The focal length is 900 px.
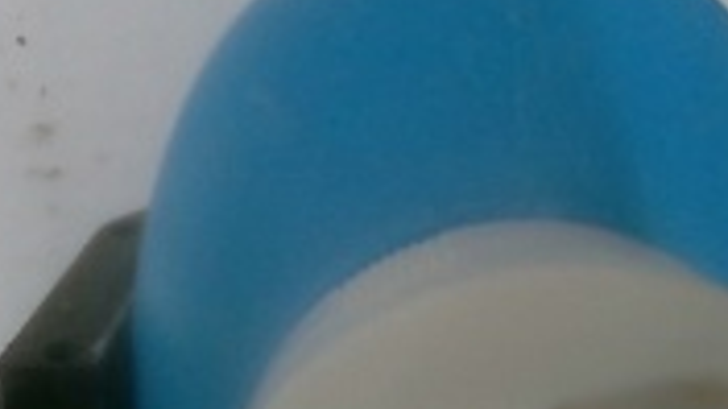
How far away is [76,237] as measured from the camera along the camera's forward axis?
0.23 meters

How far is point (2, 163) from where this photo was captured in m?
0.22

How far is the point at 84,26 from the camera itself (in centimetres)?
21.7

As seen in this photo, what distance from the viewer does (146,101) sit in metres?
0.22

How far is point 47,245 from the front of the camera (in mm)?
225
